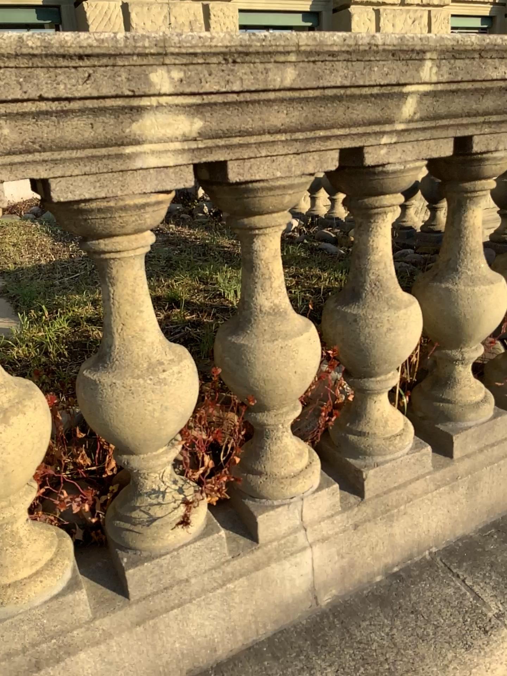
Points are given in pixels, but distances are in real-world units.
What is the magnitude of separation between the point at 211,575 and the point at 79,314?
1228 millimetres

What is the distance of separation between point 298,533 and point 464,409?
1.66 ft

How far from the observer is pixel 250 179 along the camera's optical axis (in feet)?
2.86

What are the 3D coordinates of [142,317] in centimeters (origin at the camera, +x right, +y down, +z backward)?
(-18, -2, -90)

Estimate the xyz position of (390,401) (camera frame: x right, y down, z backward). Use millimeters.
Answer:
(335, 171, -1340)

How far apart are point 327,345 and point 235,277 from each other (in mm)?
986

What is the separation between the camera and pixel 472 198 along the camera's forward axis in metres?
1.15

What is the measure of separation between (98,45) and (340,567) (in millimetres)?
1051

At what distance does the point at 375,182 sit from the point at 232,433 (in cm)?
57

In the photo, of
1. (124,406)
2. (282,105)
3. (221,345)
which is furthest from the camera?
(221,345)

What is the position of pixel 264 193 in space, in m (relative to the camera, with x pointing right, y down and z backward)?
(0.02, -0.22, -0.90)

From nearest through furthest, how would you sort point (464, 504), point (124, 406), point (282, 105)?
point (282, 105), point (124, 406), point (464, 504)

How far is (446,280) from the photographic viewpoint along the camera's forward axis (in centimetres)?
122

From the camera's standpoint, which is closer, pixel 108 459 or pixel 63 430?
pixel 108 459

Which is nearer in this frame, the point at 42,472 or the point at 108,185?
the point at 108,185

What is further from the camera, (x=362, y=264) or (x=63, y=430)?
(x=63, y=430)

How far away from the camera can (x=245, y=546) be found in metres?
1.06

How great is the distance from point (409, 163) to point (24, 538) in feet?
3.05

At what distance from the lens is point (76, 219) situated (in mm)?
804

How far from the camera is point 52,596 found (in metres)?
0.91

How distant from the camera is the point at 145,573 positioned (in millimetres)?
965

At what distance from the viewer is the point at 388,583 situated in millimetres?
1185

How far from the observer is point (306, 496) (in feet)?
3.63
